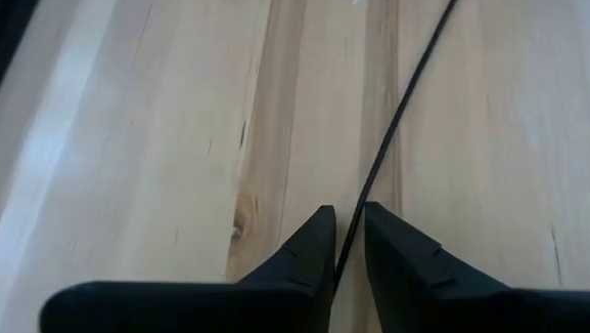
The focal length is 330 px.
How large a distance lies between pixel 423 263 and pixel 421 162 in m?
0.051

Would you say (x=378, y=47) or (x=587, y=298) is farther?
(x=378, y=47)

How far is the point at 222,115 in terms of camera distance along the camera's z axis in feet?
0.427

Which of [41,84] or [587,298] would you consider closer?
[587,298]

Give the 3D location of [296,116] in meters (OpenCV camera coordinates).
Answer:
(0.001, -0.018, 0.123)

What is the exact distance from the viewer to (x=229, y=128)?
128 millimetres

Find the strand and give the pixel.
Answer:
(412, 83)

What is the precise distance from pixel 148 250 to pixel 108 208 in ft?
0.081

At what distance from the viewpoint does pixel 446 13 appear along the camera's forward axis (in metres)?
0.119

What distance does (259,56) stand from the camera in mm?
134

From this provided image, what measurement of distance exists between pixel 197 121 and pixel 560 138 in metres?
0.127

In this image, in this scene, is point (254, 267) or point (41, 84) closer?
point (254, 267)

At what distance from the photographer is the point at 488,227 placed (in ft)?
0.321

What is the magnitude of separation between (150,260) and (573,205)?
13.9cm

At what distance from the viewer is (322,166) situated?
115mm

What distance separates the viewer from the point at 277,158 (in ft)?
0.393

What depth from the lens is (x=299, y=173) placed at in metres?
0.116

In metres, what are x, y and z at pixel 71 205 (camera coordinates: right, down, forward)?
(-0.088, 0.015, 0.133)
